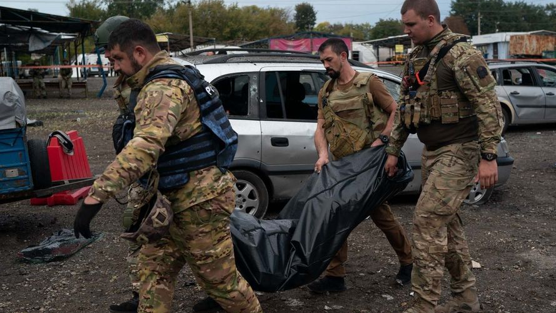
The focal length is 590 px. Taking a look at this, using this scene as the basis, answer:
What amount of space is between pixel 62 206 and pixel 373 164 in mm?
4409

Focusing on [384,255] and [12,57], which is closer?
[384,255]

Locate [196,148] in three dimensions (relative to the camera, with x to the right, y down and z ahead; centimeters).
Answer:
(-41, -4, 301)

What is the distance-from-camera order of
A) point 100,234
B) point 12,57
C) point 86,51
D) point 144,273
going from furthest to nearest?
point 86,51, point 12,57, point 100,234, point 144,273

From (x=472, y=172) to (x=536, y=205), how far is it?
3.76 meters

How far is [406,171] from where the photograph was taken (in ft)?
13.6

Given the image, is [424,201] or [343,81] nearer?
[424,201]

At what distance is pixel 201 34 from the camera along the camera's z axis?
58.5 m

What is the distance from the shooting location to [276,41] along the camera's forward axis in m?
28.7

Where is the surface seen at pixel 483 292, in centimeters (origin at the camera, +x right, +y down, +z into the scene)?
(153, 101, 428)

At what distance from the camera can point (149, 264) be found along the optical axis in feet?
10.4

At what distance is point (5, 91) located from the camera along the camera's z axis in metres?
5.35

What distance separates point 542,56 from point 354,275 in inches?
1683

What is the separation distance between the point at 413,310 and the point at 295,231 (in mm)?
900

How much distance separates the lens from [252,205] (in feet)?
19.6

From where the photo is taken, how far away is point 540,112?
11811 mm

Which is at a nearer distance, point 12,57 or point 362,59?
point 12,57

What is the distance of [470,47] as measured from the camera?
3513mm

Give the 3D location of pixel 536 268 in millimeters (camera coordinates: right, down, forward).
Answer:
(2141, 925, 4761)

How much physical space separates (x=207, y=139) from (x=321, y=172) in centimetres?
134

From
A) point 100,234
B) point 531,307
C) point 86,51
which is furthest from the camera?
point 86,51

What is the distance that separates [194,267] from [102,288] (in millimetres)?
1760

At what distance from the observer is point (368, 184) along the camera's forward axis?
4.00 metres
